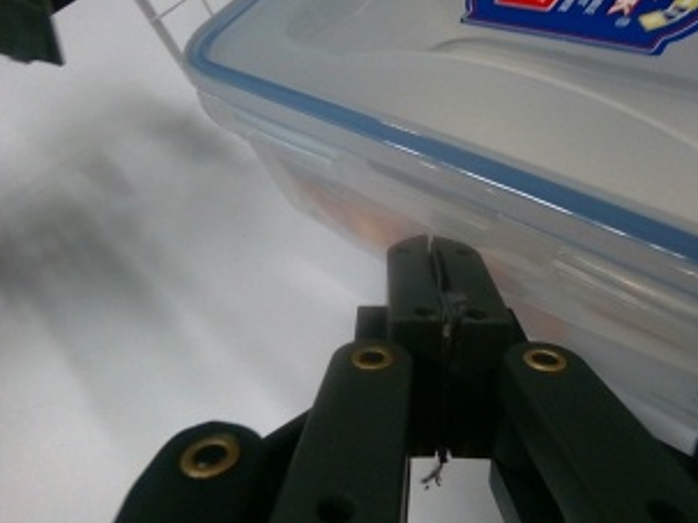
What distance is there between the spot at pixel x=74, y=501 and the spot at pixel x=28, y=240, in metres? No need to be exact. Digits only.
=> 0.14
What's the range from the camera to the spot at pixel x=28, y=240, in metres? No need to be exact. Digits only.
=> 0.26
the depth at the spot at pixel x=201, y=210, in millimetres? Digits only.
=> 231
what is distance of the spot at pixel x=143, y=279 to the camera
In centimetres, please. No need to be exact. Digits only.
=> 22
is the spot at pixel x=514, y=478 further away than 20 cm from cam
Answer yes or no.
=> No.
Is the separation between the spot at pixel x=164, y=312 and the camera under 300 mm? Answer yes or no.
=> Yes.
